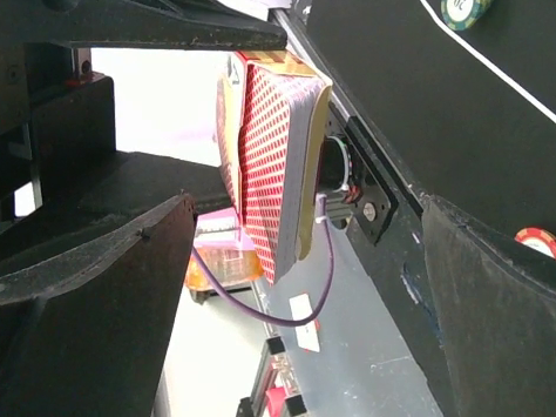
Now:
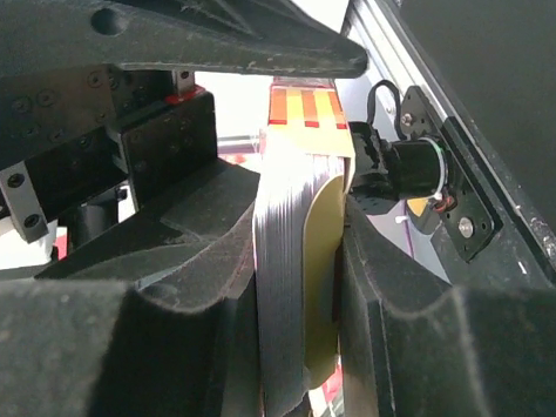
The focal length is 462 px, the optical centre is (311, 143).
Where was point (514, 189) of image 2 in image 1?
[406, 171]
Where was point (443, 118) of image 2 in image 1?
[347, 118]
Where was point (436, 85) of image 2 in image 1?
[340, 90]
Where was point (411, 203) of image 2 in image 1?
[328, 203]
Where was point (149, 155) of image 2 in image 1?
moved
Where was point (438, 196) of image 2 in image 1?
[345, 188]
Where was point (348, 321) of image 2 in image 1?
on the gripper
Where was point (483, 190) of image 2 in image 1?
[381, 175]
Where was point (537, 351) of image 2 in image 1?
on the gripper
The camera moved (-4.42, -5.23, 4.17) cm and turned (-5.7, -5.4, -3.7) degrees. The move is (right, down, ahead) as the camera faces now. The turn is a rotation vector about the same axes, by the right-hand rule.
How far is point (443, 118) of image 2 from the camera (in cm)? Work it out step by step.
Match in image 1: (347, 118)
Lens distortion: small
Without the rotation = (347, 118) rotated by (5.7, 5.4, 3.7) degrees = (395, 75)
Shift in x = 395 − 443 = -48 px
Pixels from centre = 395 − 311 = 84 px
Depth = (focal length × move right − pixels from centre × move ahead) / shift = (462 × (-4.42) − 84 × 4.17) / (-48) = (-2042.04 − 350.28) / (-48) = -2392.32 / (-48) = 49.8 cm
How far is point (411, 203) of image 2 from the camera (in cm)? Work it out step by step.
Match in image 1: (328, 203)
Lens distortion: small
Without the rotation = (328, 203) rotated by (5.7, 5.4, 3.7) degrees = (369, 159)
Shift in y = 159 − 203 = -44 px
Pixels from centre = 159 − 143 = 16 px
Depth = (focal length × move down − pixels from centre × move ahead) / shift = (462 × (-5.23) − 16 × 4.17) / (-44) = (-2416.26 − 66.72) / (-44) = -2482.98 / (-44) = 56.4 cm
